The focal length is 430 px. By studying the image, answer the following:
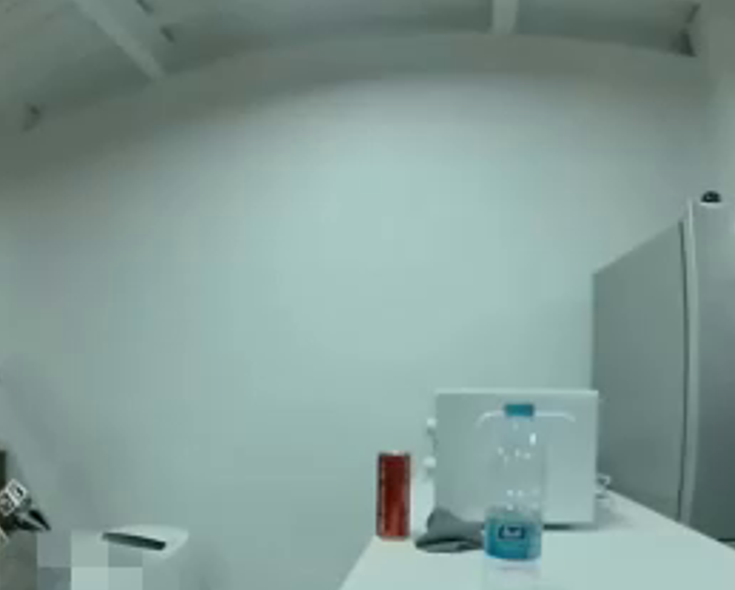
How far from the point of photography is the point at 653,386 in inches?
39.44

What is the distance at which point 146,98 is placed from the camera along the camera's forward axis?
231.5 cm

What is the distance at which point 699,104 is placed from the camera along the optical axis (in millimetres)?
1712

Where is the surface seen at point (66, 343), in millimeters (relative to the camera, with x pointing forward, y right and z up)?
(2004, -1512, -154)

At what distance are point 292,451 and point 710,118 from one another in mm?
2353

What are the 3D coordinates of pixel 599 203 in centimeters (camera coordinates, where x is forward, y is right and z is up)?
(164.3, 90.9, 41.0)

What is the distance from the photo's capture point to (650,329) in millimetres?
1069

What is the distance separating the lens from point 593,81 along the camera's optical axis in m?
1.83

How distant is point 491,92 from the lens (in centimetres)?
188.8

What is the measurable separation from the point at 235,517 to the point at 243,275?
39.82 inches

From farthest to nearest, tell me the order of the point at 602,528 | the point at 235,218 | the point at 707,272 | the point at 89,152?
the point at 89,152
the point at 235,218
the point at 707,272
the point at 602,528

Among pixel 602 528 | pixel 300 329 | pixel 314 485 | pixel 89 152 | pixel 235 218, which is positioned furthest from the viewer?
pixel 89 152

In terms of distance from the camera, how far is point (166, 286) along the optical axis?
76.23 inches

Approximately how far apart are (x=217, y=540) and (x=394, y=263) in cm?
135.7

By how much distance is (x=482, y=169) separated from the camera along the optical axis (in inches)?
70.04

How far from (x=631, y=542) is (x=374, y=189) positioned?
1.59 m

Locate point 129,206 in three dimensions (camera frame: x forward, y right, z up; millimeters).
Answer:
(2118, -1164, 481)

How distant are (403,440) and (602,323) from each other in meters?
0.83

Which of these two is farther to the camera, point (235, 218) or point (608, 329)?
point (235, 218)

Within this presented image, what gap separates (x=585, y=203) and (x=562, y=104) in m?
0.50

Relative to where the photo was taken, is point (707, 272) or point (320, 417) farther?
point (320, 417)

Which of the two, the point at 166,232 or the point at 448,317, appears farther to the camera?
the point at 166,232

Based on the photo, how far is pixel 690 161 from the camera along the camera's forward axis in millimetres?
1632
